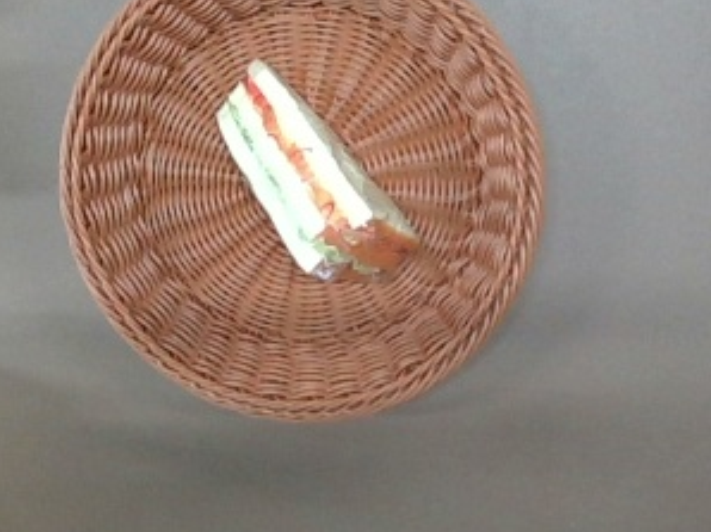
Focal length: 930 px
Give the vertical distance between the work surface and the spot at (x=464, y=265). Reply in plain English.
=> It's 0.022 metres up.
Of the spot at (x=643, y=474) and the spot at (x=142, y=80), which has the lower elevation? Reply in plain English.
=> The spot at (x=643, y=474) is lower.
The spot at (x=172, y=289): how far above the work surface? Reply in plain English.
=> It's 0.016 metres up.
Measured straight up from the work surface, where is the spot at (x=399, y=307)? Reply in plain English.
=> Its height is 0.015 metres.
